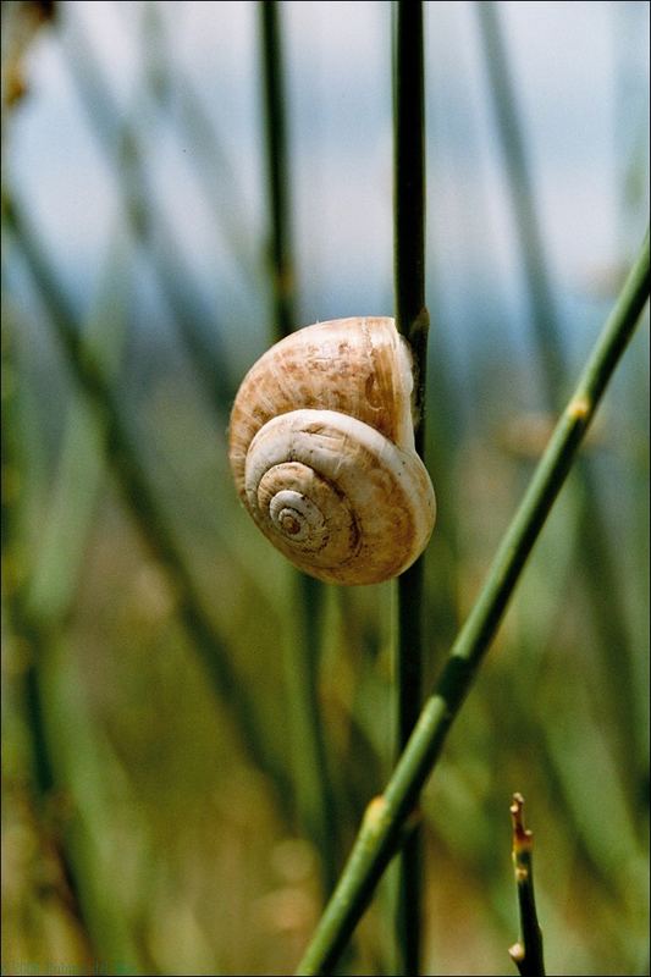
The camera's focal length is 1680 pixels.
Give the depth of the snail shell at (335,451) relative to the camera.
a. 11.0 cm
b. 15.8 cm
a. 11.0 cm
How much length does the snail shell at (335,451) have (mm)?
17 mm
